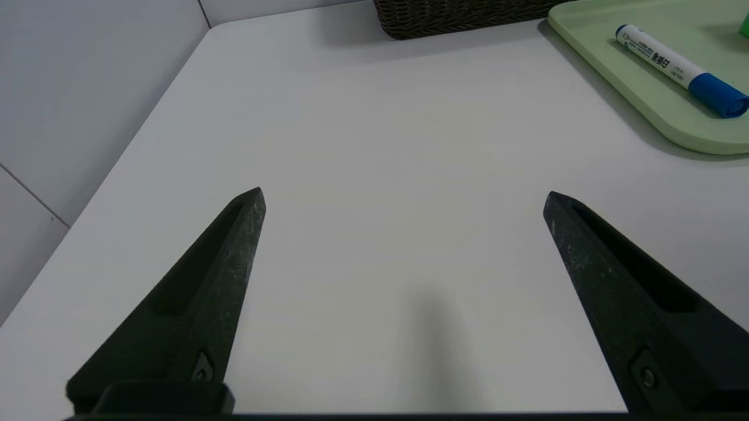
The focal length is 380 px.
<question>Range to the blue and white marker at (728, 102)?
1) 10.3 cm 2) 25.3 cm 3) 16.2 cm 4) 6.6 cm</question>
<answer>2</answer>
